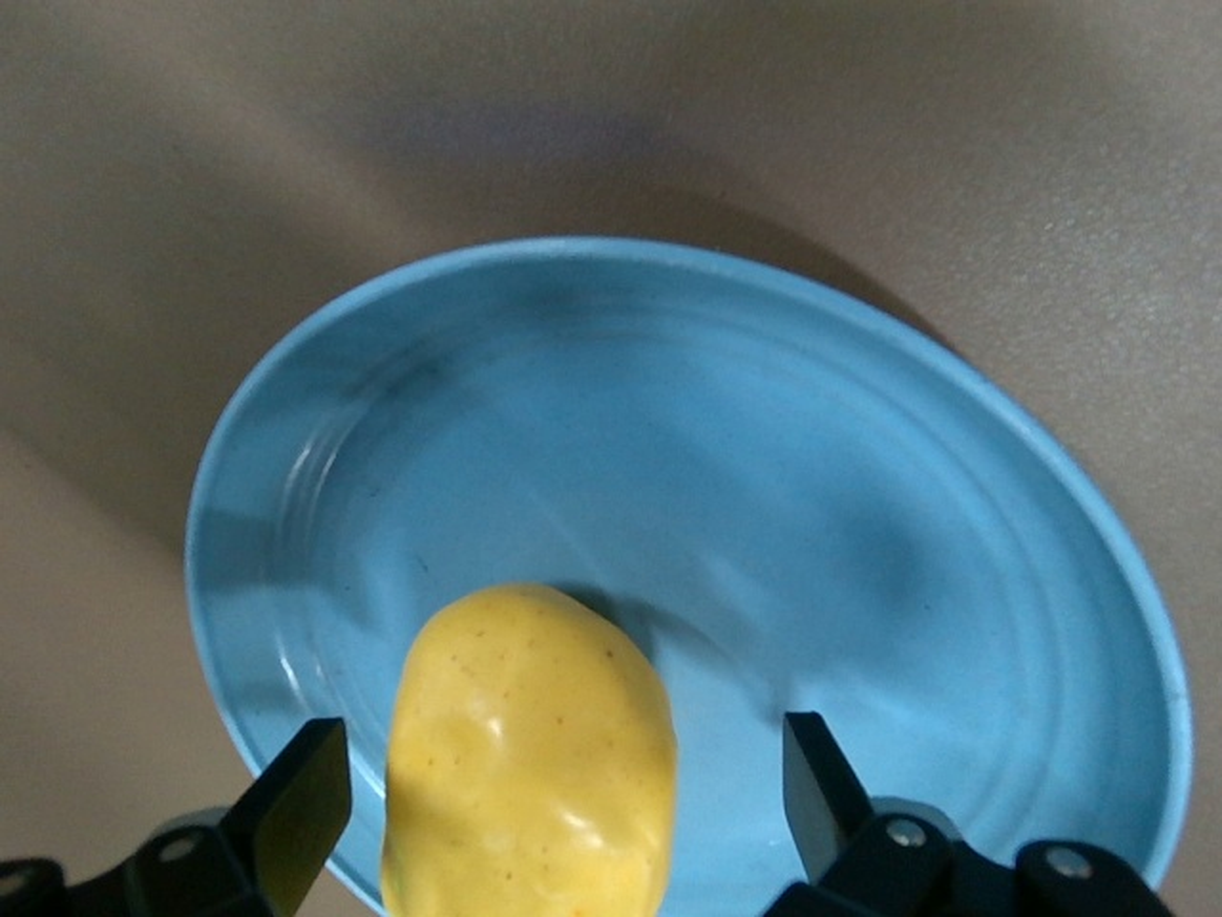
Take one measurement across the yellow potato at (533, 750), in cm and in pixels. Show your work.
Physical size ≈ 5.3 cm
Edges: (390, 750), (674, 750)
Size in the image = 674 - 390 = 284 px
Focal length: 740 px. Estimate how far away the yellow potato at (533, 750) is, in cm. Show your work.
Depth = focal length * physical size / size in the image = 740 * 5.3 / 284 = 13.8 cm
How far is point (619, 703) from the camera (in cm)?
13.3
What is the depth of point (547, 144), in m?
0.130
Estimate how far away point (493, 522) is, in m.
0.157
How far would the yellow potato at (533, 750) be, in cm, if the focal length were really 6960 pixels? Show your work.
Depth = focal length * physical size / size in the image = 6960 * 5.3 / 284 = 129.9 cm
